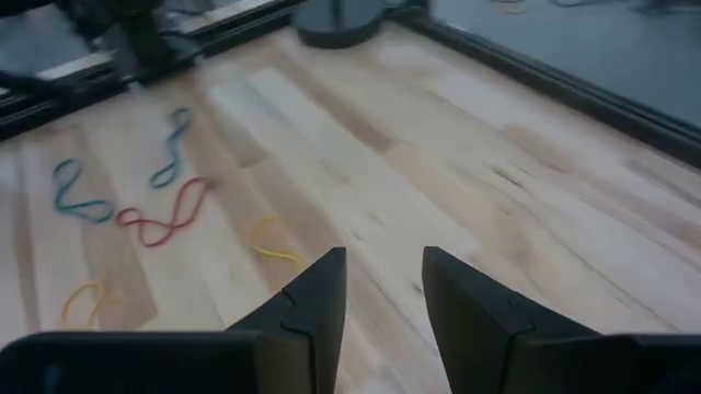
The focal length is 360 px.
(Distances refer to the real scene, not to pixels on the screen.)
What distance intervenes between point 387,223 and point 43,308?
323mm

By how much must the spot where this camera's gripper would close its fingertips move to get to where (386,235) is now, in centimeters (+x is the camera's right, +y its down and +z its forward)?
(2.2, 1.6, 22.6)

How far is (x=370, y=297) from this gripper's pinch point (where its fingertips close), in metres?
0.199

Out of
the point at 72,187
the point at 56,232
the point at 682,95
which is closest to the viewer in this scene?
the point at 56,232

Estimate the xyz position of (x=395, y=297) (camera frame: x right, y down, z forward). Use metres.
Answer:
(0.037, 0.081, 0.296)

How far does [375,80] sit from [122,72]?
0.385m

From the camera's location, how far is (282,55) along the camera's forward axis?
0.571 m

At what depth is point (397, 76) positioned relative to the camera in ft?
1.653

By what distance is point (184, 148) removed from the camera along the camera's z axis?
0.446 meters

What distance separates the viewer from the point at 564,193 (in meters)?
0.347

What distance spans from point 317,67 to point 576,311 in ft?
1.481

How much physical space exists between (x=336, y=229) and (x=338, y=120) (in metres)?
0.166

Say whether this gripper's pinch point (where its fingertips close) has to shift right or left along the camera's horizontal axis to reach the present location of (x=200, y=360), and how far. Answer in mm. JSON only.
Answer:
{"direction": "left", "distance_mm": 26}

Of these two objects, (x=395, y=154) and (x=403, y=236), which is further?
(x=395, y=154)

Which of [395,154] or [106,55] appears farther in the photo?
[106,55]

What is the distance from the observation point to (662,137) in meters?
0.367

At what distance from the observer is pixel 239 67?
1.840ft

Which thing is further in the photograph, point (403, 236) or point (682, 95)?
point (682, 95)

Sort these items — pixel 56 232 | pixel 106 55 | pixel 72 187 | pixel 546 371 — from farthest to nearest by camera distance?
pixel 106 55 > pixel 72 187 > pixel 56 232 > pixel 546 371

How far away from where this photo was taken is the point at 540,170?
36.8cm

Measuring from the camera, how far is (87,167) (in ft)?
1.438

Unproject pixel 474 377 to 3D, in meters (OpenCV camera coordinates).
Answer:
(0.025, 0.037, 0.073)

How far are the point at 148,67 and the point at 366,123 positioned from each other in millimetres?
358

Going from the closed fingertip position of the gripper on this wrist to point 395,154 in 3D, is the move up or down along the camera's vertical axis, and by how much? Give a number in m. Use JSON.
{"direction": "up", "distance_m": 0.068}

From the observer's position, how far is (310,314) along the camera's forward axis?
0.212 feet

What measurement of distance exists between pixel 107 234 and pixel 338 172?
0.249 metres

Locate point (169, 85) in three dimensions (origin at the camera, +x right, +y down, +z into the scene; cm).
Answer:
(-28.0, -17.4, 54.4)
